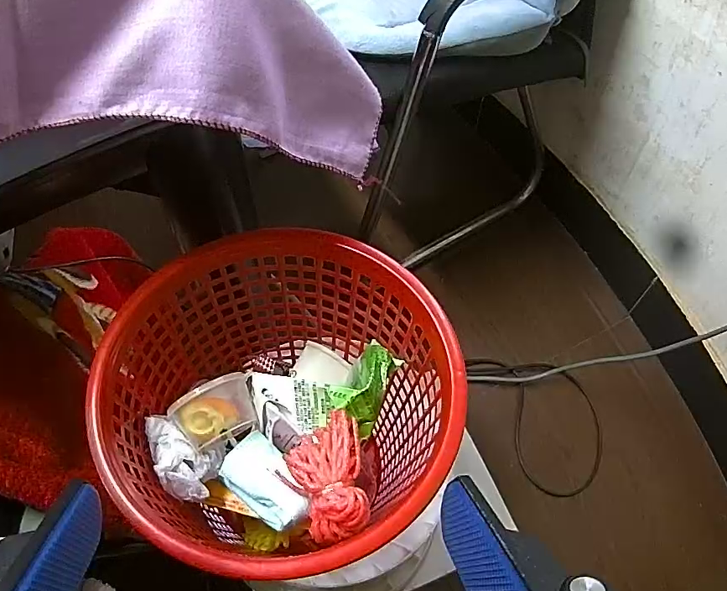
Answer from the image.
Depth to the spot at pixel (33, 66), please. (Unit: cm) Just the number.
19.5
Which is nearer to us in this shot, the spot at pixel (505, 303) or the spot at pixel (431, 418)?
spot at pixel (431, 418)
How far apart, point to point, are the spot at pixel (143, 86) and the spot at pixel (505, 303)? (Unit: cm) Just the number.
89.2
Measure how much further back the spot at pixel (30, 200) is relative to the spot at pixel (143, 86). (Unit: cm) Just the number.
8.0
What's the distance to the spot at pixel (586, 64) from the camera position? (Unit: cm) Just the number.
80.0
